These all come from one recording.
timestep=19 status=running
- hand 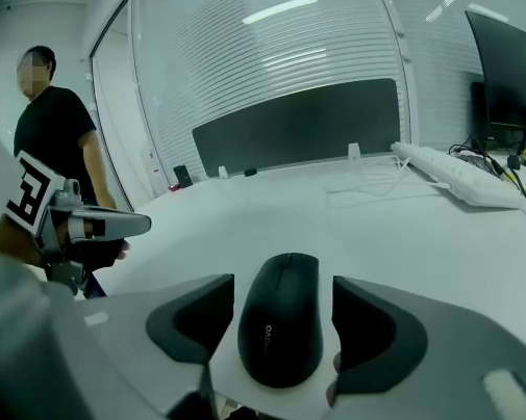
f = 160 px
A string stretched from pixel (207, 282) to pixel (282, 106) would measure 53.4 centimeters.
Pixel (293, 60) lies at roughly 38.3 centimeters from the camera.
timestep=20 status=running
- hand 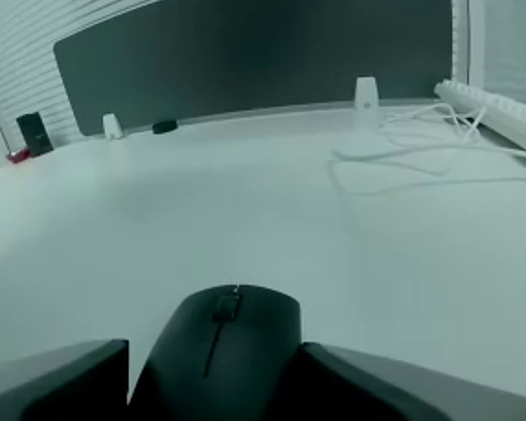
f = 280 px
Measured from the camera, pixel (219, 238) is 19.7 centimeters away.
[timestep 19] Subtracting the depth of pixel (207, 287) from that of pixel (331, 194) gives 20.2 centimeters.
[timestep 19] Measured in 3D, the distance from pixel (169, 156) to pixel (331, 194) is 88.9 centimeters.
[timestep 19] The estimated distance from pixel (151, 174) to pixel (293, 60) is 218.9 centimeters.
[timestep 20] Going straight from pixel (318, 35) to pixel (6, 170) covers 78.6 centimeters.
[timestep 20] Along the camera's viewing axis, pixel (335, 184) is 24.6 centimeters out.
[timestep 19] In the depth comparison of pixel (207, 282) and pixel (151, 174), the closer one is pixel (207, 282).
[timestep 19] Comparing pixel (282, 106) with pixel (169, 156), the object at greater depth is pixel (169, 156).
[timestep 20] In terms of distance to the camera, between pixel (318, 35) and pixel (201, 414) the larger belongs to pixel (318, 35).
